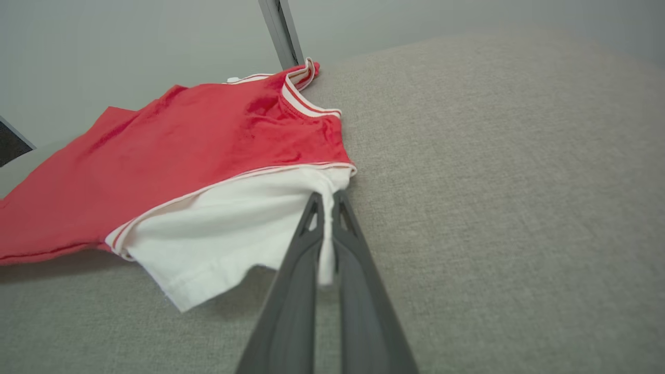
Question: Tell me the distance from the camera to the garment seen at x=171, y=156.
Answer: 254 mm.

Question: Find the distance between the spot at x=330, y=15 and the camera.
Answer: 604 mm.

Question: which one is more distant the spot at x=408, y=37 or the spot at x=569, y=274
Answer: The spot at x=408, y=37.

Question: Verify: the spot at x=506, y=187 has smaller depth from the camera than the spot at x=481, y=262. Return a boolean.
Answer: False

